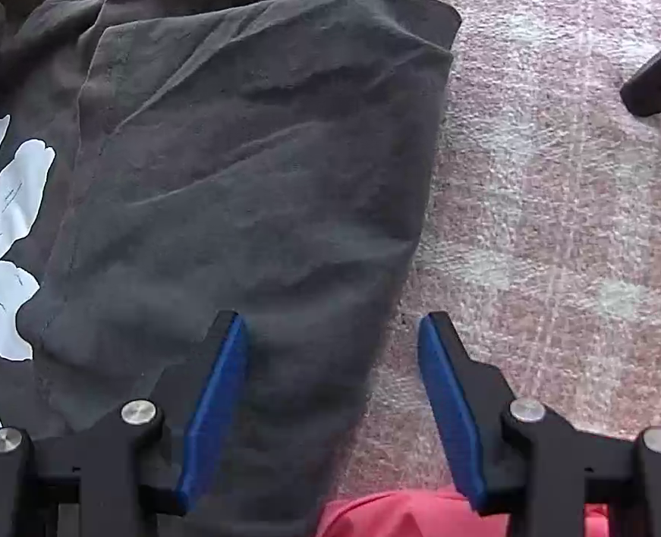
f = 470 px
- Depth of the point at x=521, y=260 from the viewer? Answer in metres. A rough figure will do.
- The point at x=521, y=260 is at a depth of 0.11 metres.
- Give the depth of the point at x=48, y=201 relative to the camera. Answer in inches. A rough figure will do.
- In camera coordinates, the point at x=48, y=201 has a depth of 7 inches.
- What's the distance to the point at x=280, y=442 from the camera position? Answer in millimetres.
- The camera sees the point at x=280, y=442 at a depth of 126 millimetres.
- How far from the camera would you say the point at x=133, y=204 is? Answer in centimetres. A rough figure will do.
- The point at x=133, y=204 appears at a camera distance of 16 centimetres.
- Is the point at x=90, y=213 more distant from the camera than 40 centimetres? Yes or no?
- no
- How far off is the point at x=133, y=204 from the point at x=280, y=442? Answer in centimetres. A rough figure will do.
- The segment joining the point at x=280, y=442 and the point at x=133, y=204 has a length of 10 centimetres.
